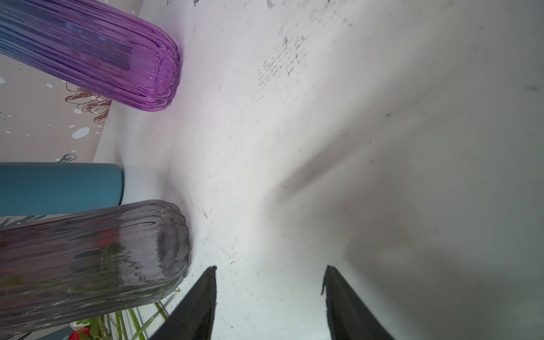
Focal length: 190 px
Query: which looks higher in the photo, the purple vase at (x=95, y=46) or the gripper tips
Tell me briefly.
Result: The purple vase at (x=95, y=46) is higher in the photo.
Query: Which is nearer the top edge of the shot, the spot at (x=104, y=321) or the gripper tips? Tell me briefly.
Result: The gripper tips are closer to the top edge than the spot at (x=104, y=321).
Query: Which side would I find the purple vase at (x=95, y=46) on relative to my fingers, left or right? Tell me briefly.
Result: My answer: left.
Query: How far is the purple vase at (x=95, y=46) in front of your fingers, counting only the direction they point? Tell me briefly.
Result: Roughly 7.2 inches.
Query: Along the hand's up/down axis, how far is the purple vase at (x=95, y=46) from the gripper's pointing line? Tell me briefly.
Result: It's 4.1 inches up.
